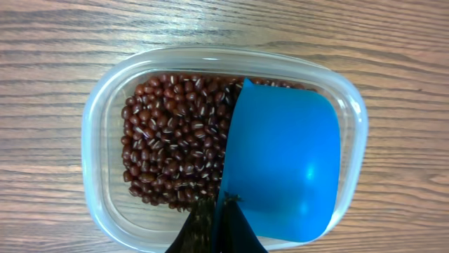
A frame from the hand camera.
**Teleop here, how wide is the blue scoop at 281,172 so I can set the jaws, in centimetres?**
Approx. 4.8 cm.

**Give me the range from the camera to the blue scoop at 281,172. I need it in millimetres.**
Approx. 92 mm.

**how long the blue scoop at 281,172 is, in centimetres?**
Approx. 7.0 cm.

